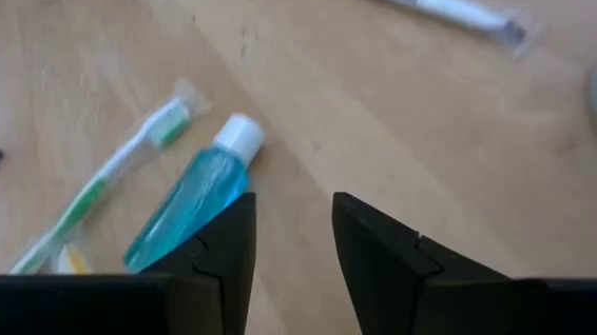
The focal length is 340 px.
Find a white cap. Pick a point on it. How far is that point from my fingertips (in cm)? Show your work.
Where the fingertips would meet: at (295, 205), depth ≈ 10.9 cm
White cap: at (239, 138), depth ≈ 17.4 cm
Ahead = object depth - fingertip depth = 17.4 - 10.9 = 6.5 cm
Right of the fingertips ≈ -2.2 cm
Down from the fingertips ≈ -2.3 cm
Total distance = sqrt(ahead^2 + right^2 + down^2) = sqrt(6.5^2 + (-2.2)^2 + (-2.3)^2) = 7.2 cm
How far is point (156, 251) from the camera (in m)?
0.159
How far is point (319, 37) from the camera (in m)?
0.224
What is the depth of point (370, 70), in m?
0.200
